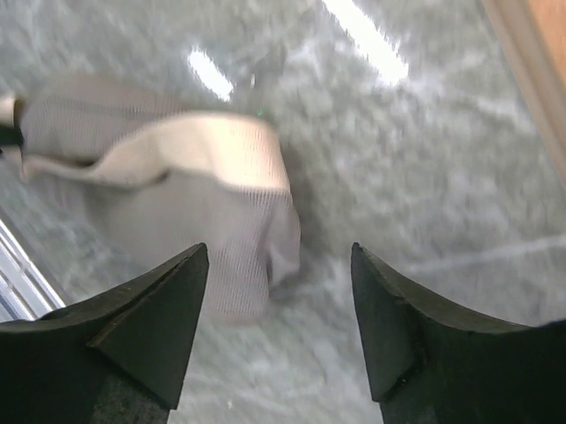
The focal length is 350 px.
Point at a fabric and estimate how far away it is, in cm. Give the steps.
Pixel: (165, 177)
Edges: (50, 84), (298, 263)
Apparent size = sqrt((298 - 50)^2 + (263 - 84)^2) = 306 px
True size ≈ 17.4 cm
Distance from the camera = focal length * true size / apparent size = 350 * 17.4 / 306 = 19.9 cm
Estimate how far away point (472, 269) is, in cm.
20.0
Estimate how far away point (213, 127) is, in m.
0.172
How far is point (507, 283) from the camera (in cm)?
19.5
